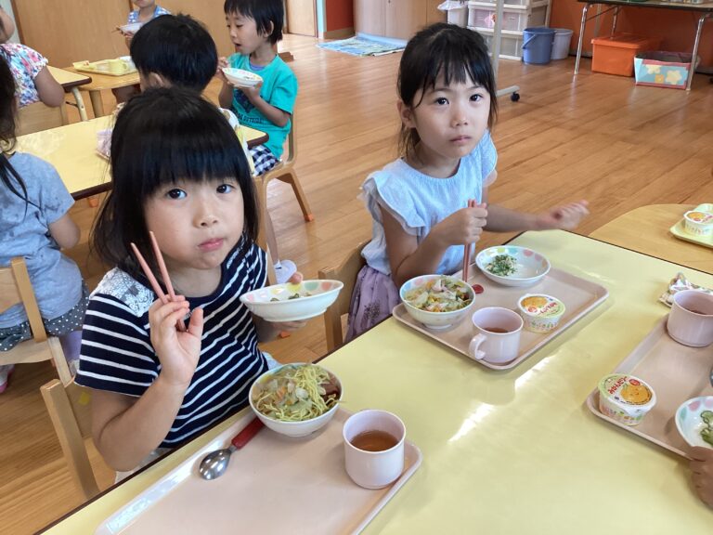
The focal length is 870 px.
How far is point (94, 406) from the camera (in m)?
1.210
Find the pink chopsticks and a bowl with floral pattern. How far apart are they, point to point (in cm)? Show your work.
Pink chopsticks: at (153, 277), depth ≈ 107.4 cm
Bowl with floral pattern: at (292, 300), depth ≈ 113.3 cm
Gap across the image ≈ 17.0 cm
Depth gap = 113.3 - 107.4 = 5.9 cm
Total distance = sqrt(gap across the image^2 + depth gap^2) = sqrt(17.0^2 + 5.9^2) = 18.0 cm
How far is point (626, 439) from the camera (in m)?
1.148
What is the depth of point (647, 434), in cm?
115.4
